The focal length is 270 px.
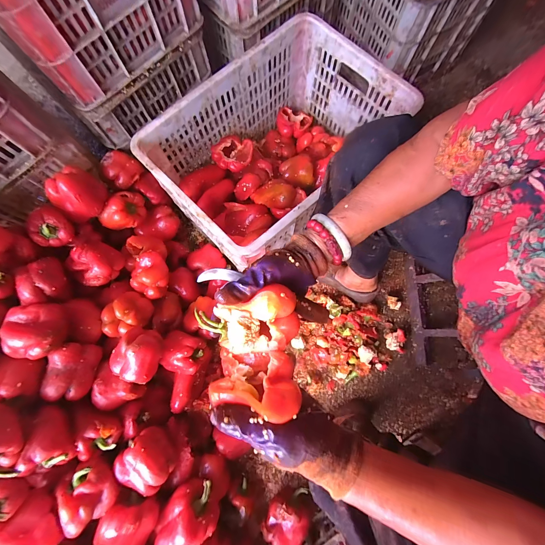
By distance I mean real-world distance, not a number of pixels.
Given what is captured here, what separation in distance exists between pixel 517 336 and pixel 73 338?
0.700 metres

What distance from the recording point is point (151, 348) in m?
0.514

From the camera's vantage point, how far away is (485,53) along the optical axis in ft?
3.311

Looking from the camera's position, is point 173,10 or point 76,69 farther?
point 173,10

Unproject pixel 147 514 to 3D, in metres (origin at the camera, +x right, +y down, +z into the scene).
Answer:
(-0.229, 0.443, 0.481)

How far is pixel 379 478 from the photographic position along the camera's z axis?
254mm

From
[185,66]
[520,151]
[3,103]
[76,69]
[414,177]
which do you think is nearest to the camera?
[520,151]

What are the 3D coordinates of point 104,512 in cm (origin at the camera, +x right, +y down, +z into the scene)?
(-30.8, 43.9, 48.1)

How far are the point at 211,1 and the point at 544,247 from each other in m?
0.828

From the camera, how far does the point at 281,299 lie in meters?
0.285

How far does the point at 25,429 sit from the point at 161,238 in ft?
1.543

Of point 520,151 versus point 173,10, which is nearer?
point 520,151

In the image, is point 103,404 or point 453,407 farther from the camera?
point 453,407

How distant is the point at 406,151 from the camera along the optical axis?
311 millimetres

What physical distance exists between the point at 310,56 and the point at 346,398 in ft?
2.987

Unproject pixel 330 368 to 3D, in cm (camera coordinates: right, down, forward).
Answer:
(15.8, 26.2, 72.1)

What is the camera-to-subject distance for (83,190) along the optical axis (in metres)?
0.566

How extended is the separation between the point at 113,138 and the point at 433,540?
860 mm

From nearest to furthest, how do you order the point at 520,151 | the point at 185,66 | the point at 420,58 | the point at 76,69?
the point at 520,151 < the point at 76,69 < the point at 185,66 < the point at 420,58

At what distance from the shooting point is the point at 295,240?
330mm

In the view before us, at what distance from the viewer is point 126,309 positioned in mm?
559

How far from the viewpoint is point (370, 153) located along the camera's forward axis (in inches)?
14.20

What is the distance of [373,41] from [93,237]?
3.239ft
